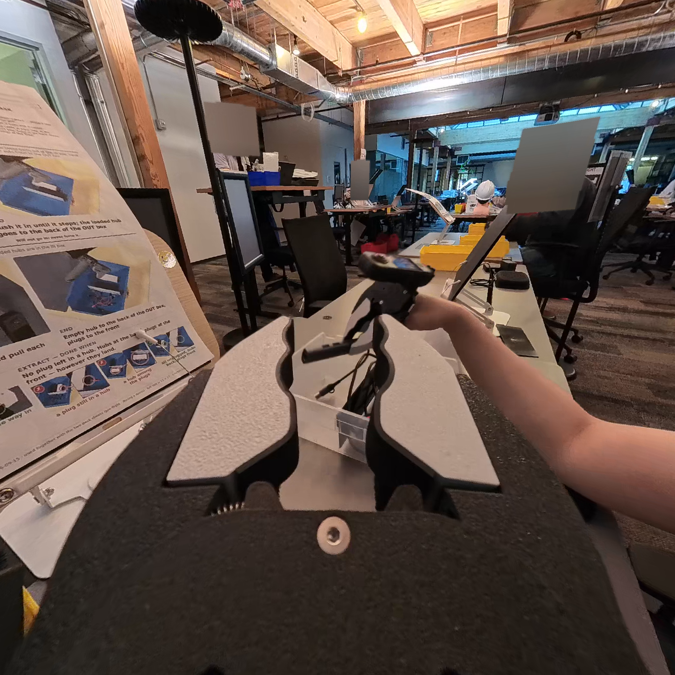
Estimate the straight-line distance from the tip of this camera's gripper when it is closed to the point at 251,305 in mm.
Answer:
1056

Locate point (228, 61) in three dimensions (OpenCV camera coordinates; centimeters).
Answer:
(-173.7, -440.2, 452.0)

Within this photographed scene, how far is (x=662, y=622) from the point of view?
0.384m

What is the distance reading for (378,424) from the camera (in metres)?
0.075

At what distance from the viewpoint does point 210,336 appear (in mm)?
449

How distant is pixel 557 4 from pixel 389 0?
2.666m

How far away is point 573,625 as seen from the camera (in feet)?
0.133

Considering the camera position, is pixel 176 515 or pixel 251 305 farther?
pixel 251 305

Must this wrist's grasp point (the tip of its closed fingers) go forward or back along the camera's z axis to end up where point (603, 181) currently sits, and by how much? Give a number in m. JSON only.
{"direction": "forward", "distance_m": 1.203}

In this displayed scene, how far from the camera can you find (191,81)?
5.118 ft

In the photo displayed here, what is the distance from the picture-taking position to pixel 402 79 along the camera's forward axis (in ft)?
15.831

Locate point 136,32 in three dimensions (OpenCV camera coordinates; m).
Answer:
(-1.870, -2.842, 2.636)

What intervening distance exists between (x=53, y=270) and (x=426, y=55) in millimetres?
6344

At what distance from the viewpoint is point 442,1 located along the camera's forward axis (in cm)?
399.4

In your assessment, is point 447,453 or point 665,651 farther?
point 665,651

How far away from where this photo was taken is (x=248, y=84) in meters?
4.968

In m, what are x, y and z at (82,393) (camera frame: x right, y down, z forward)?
(-0.281, 0.062, 0.312)

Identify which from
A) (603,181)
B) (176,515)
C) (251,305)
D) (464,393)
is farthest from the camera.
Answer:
(603,181)

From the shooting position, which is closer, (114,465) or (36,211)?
(114,465)

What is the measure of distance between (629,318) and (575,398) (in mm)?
1639

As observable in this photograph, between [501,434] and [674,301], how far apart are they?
435.8cm

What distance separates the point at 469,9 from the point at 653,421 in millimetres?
5923

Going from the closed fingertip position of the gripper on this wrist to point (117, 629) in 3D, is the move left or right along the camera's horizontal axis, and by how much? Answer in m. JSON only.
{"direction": "left", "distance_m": 0.029}

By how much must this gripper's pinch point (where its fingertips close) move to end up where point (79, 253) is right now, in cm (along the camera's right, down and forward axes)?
(-30.0, -8.9, 18.6)

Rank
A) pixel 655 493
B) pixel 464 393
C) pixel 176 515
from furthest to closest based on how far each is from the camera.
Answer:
pixel 655 493 > pixel 464 393 > pixel 176 515

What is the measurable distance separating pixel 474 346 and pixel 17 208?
57.6cm

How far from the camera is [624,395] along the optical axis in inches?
63.82
